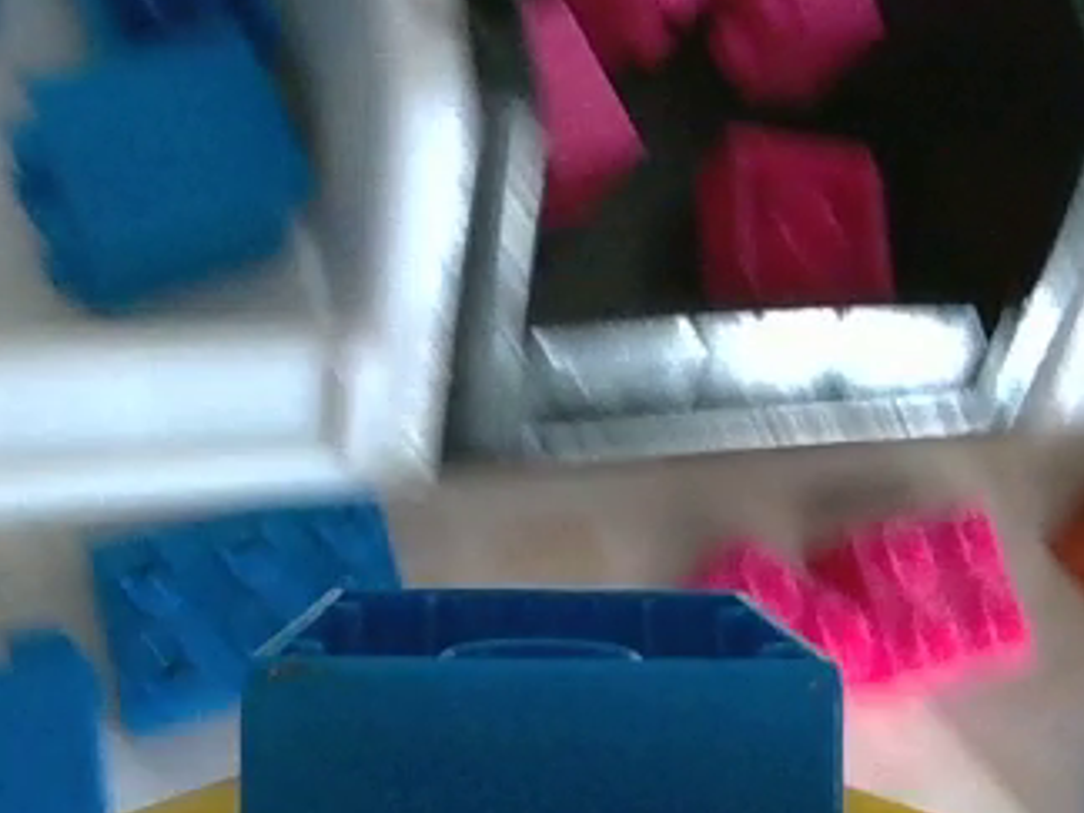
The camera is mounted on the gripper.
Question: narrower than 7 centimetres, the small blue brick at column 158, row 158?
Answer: yes

